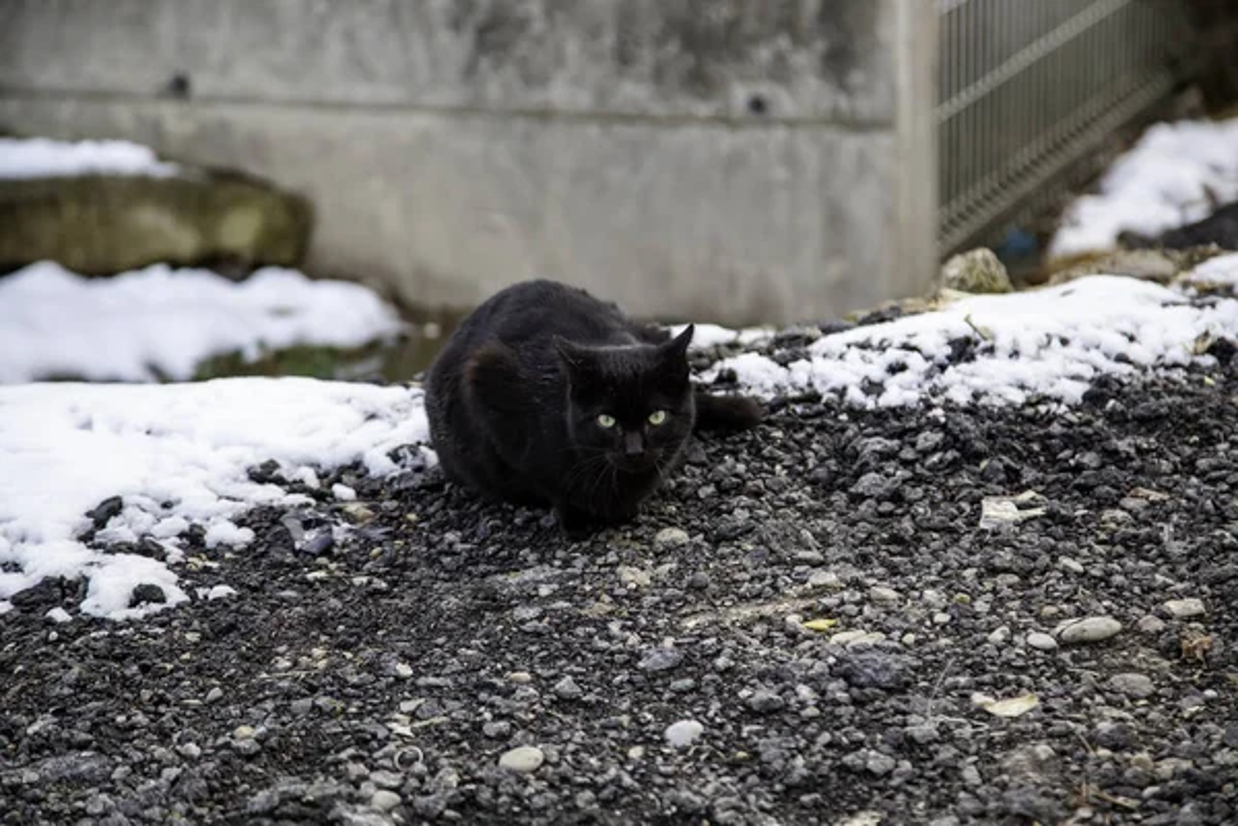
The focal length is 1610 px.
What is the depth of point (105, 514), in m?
4.375
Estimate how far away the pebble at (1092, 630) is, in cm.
349.0
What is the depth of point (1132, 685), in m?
3.293
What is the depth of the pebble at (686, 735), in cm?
326.6
